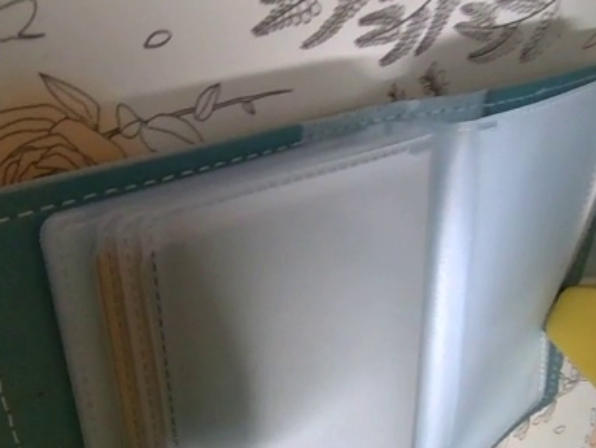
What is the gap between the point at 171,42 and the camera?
0.088m

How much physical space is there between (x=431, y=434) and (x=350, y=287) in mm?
53

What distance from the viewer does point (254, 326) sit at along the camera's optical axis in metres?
0.089

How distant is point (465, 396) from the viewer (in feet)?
0.465

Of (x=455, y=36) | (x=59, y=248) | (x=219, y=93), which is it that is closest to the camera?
(x=59, y=248)

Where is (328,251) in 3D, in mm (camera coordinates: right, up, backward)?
(5, -4, -94)

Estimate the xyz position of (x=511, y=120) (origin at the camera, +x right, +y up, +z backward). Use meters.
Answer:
(0.040, 0.020, -0.122)

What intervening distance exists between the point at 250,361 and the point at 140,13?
53 millimetres

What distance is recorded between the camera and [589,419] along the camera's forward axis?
0.745ft

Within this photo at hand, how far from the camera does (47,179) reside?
78mm

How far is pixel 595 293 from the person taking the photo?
163 mm

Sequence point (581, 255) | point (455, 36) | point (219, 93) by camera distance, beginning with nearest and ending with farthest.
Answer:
1. point (219, 93)
2. point (455, 36)
3. point (581, 255)

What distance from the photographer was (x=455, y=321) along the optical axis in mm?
128

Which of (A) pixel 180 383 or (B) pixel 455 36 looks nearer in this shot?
(A) pixel 180 383

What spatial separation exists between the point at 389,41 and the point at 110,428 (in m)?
0.083

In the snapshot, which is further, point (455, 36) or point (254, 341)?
point (455, 36)

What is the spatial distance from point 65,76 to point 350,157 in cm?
4.2

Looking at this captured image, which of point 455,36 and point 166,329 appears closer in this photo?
point 166,329

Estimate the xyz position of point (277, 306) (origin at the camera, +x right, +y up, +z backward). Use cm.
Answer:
(-0.3, -1.2, -9.1)

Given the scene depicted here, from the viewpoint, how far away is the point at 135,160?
86 mm

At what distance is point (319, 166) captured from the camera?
89 mm
